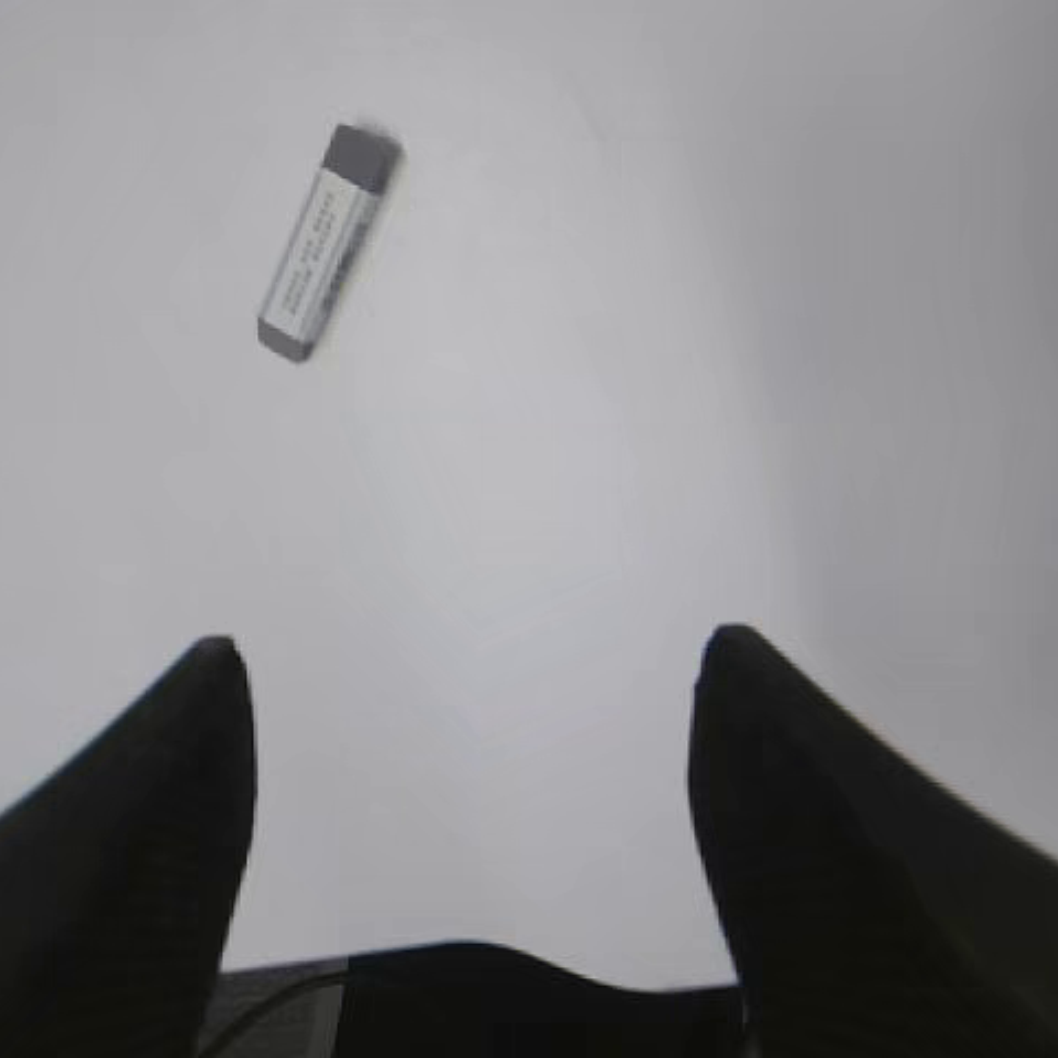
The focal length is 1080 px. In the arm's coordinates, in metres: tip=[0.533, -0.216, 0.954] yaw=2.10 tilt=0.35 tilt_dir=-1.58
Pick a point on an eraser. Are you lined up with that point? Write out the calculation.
Eraser: at (351, 181)
Going straight down, the gripper lands at: (659, 435)
Error right in the image ≈ -0.078 m
Error up in the image ≈ 0.062 m
Image right, in the arm's axes = (cos(yaw), sin(yaw)) = (cos(2.10), sin(2.10)) = (-0.505, 0.863)
Image up, in the arm's axes = (-sin(yaw), cos(yaw)) = (-0.863, -0.505)
Move = error right × image right + error up × image up = -0.078 × (-0.505, 0.863) + 0.062 × (-0.863, -0.505) = (-0.014, -0.099) m
Goal = tip + move = (0.533, -0.216) + (-0.014, -0.099) = (0.519, -0.315) m
Length of the move = √((-0.014)² + (-0.099)²) = 0.100 m
Lined up (within 0.02 m)? 0.100 ≥ 0.02, so no
